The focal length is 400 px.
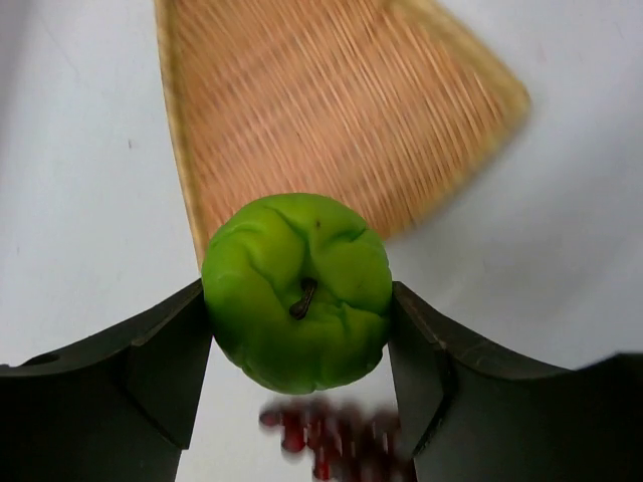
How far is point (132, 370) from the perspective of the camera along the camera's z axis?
3.26 inches

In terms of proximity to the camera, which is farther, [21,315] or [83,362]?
[21,315]

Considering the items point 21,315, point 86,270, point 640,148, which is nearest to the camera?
point 640,148

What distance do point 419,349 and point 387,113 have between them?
181 mm

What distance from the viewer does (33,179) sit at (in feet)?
1.210

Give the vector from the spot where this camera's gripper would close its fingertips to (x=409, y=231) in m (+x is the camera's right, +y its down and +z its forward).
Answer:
(0.071, -0.026, 0.124)

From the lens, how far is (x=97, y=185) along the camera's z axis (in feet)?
1.139

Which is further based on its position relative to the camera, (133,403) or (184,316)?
(184,316)

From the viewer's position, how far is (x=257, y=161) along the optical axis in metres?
0.275

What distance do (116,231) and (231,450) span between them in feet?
0.776

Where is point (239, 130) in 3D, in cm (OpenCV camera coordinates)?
(-5.1, -8.0, 27.3)

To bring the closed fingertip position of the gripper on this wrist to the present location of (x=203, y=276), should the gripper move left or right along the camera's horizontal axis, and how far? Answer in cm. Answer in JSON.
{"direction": "left", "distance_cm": 3.0}

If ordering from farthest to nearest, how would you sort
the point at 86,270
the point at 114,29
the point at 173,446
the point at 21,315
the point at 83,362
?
the point at 21,315 > the point at 86,270 > the point at 114,29 > the point at 173,446 > the point at 83,362

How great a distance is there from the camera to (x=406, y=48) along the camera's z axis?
0.226 metres

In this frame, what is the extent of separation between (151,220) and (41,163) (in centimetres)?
12.5

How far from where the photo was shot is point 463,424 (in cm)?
6.8

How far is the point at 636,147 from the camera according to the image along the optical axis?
0.726 ft

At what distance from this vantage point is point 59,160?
353 mm

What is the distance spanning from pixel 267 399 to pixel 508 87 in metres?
0.302

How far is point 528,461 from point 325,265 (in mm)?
75

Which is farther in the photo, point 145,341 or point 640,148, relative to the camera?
point 640,148

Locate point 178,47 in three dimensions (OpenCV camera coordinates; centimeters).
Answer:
(-9.2, -13.4, 26.6)

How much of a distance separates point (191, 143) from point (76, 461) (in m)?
0.240

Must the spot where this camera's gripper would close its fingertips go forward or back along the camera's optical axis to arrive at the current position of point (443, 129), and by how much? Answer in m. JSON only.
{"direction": "forward", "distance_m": 0.082}

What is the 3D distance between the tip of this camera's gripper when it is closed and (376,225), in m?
0.123

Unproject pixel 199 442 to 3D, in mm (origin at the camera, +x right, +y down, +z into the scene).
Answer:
(-115, 199, 394)

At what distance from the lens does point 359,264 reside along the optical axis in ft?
0.403
